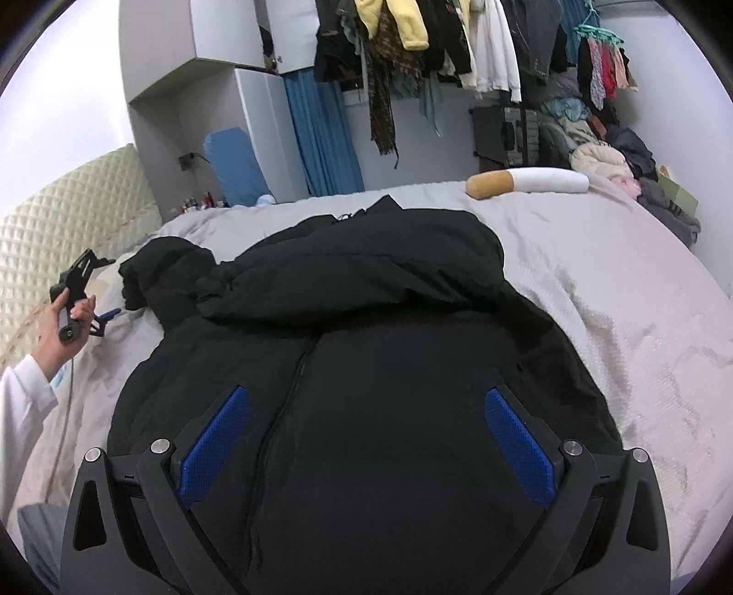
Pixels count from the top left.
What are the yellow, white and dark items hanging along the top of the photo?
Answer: Clothes
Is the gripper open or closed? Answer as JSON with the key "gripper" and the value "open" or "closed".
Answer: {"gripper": "open"}
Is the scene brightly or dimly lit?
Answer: The scene is brightly lit.
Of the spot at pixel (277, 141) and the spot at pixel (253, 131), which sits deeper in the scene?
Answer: The spot at pixel (277, 141)
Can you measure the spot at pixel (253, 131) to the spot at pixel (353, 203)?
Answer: Approx. 94.7 centimeters
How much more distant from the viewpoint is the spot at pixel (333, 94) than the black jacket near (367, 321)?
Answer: Approx. 133.9 centimeters
